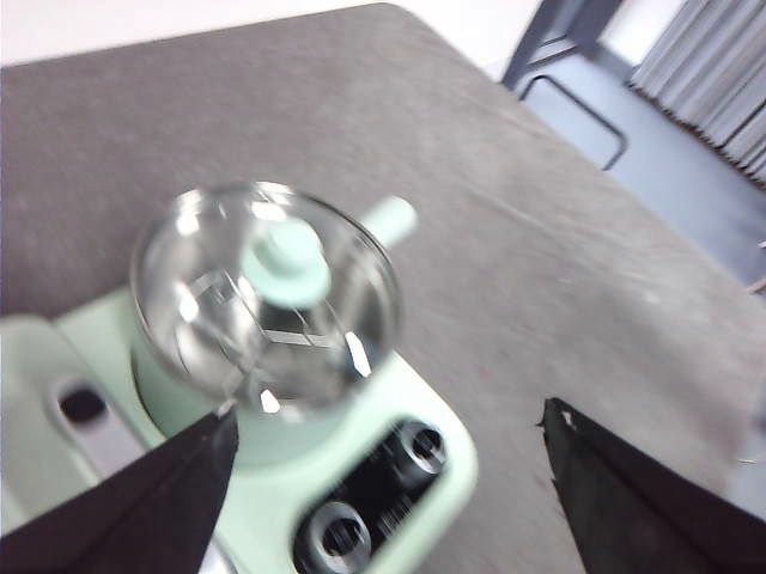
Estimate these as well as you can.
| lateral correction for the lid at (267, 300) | Left. |
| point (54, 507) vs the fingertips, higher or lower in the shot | Lower. |
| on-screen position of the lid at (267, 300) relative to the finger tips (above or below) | Above. |
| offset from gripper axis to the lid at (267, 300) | Left by 0.074 meters, then down by 0.048 meters. |
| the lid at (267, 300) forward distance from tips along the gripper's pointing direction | 0.192 meters. |
